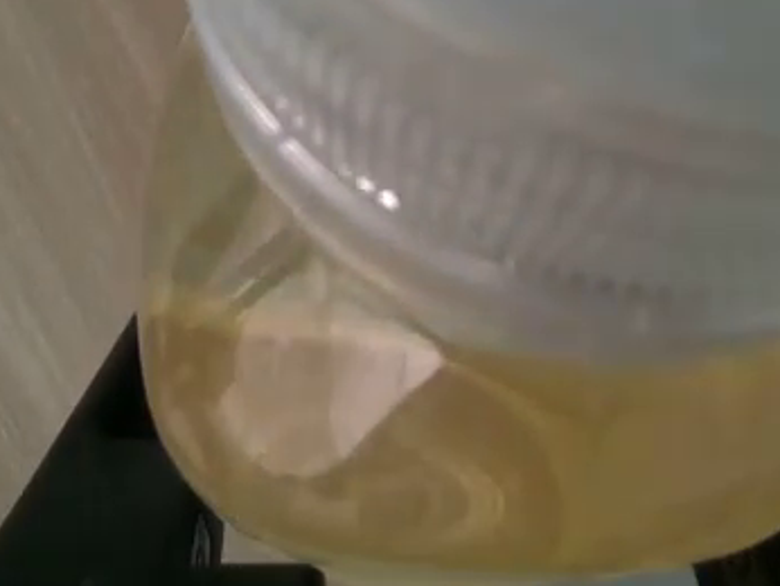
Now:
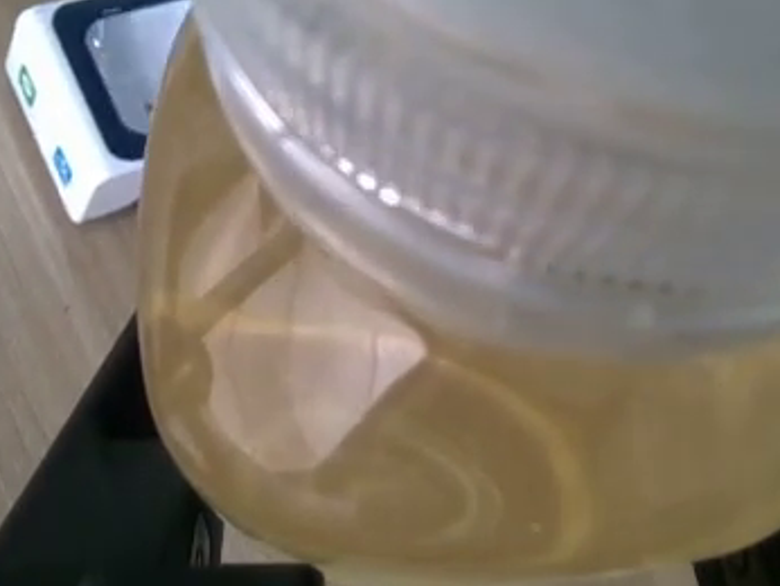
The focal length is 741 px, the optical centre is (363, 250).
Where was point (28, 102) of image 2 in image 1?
out of view
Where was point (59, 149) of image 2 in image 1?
out of view
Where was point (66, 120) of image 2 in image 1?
out of view
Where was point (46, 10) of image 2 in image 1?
out of view
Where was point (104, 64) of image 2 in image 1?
out of view
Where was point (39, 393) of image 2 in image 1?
out of view
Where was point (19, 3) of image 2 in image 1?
out of view
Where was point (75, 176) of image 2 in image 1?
out of view
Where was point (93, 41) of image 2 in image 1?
out of view
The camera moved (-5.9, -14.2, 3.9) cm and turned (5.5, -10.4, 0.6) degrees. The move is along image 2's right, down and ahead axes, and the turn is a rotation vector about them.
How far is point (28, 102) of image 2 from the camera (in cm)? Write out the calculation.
In image 1: out of view, so can't triangulate
Depth: about 36.7 cm
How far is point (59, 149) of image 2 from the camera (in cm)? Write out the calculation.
In image 1: out of view, so can't triangulate
Depth: about 35.3 cm
